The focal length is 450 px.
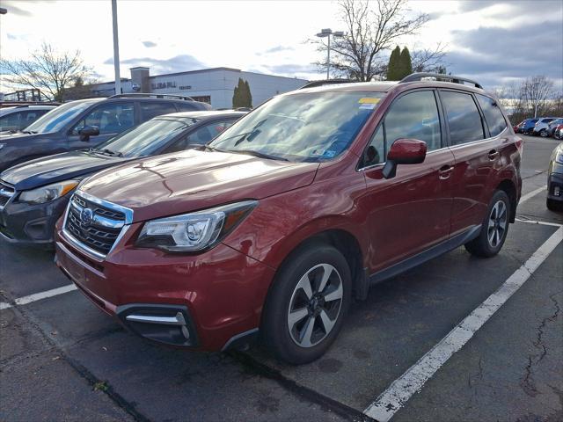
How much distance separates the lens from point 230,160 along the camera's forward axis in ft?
10.6

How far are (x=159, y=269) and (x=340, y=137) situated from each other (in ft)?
5.17

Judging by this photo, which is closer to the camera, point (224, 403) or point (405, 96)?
point (224, 403)

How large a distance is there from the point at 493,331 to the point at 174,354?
7.67 ft

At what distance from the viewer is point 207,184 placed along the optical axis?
2621 millimetres

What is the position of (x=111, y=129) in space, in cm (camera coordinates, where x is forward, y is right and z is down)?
(701, -265, -127)

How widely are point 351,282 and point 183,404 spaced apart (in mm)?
1332

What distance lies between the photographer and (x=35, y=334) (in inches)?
133

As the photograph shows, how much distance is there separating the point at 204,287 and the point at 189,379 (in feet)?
2.75

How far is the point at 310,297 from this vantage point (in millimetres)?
2811

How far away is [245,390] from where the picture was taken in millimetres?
2676

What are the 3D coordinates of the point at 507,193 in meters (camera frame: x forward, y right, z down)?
(5.02, 2.52, -0.19)

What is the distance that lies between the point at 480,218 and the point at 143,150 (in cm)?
373

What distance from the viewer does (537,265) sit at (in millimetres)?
4844

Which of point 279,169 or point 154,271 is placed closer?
point 154,271

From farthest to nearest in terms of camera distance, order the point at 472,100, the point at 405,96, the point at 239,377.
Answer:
the point at 472,100 → the point at 405,96 → the point at 239,377

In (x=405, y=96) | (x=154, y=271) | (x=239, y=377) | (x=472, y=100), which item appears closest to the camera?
(x=154, y=271)

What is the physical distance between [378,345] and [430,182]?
136cm

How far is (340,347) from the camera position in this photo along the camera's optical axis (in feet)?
10.4

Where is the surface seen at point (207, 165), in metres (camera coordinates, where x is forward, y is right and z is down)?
(3.10, -0.51, -0.31)

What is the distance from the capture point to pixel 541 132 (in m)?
39.2

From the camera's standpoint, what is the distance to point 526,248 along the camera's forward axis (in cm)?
545

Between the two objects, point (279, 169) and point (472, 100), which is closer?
point (279, 169)
